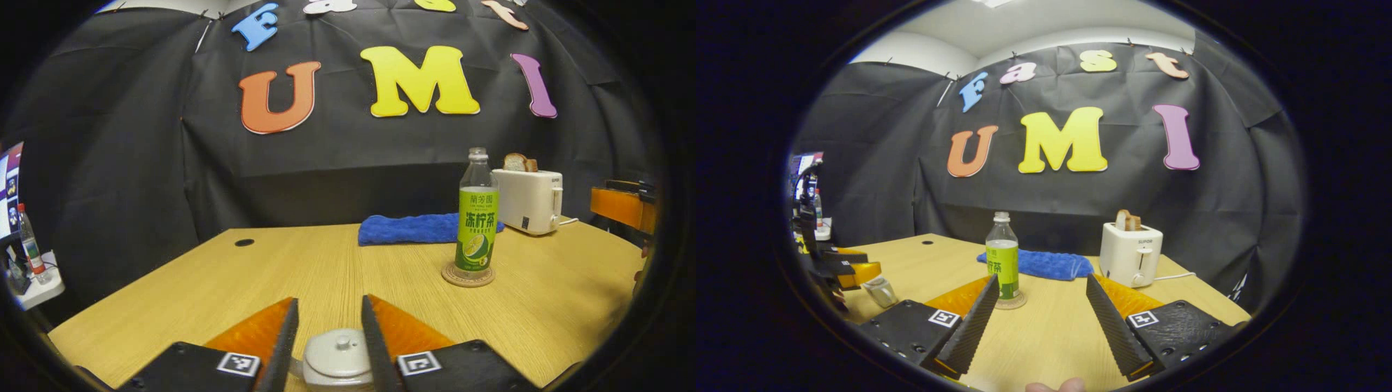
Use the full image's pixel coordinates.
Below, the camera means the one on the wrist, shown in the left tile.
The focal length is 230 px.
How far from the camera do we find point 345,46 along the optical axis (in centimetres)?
59.7

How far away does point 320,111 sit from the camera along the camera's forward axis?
632 millimetres

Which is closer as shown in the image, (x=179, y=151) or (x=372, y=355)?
(x=372, y=355)

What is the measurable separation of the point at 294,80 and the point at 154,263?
0.885 m

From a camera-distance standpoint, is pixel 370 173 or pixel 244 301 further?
pixel 370 173

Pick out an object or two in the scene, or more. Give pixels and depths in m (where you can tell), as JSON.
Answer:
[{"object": "folded blue towel", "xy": [413, 228], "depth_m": 0.494}, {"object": "round coaster", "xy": [468, 277], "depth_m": 0.271}, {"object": "white toaster", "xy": [529, 199]}, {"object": "small pale teapot", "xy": [337, 365], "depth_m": 0.081}, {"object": "water bottle", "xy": [478, 215]}, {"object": "wooden table", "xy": [273, 268], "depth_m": 0.374}]

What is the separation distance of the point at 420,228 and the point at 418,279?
199mm

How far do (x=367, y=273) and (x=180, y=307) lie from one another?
0.299 m

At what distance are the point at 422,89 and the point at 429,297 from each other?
603 millimetres

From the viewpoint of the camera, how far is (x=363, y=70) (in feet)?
1.952

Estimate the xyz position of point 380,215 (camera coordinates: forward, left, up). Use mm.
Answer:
(638, -95, -63)

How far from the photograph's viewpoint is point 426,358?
0.060 m

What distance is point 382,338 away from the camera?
3.38 inches

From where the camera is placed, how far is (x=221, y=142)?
676 mm

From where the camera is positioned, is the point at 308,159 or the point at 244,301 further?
the point at 308,159

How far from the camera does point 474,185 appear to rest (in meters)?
0.262

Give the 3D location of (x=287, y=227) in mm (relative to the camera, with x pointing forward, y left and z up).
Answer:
(675, 189, -114)

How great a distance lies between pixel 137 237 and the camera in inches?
19.58
